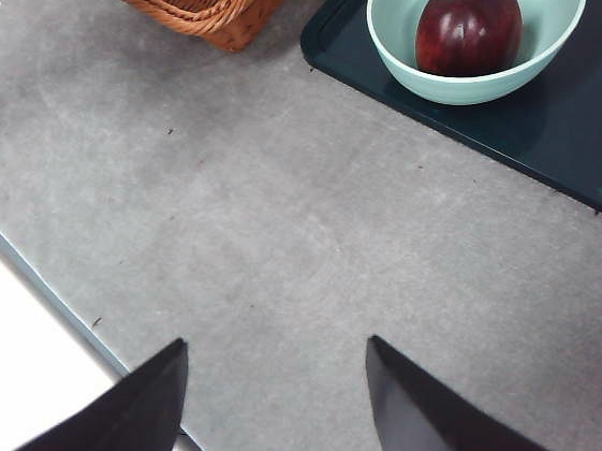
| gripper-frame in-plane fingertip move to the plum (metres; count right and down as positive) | +0.110, -0.083 |
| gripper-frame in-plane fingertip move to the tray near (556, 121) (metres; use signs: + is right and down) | +0.174, -0.030 |
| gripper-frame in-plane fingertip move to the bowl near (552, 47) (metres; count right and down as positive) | +0.146, -0.073 |
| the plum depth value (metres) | 0.277 |
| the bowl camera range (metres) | 0.257 |
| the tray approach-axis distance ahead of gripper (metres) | 0.202 |
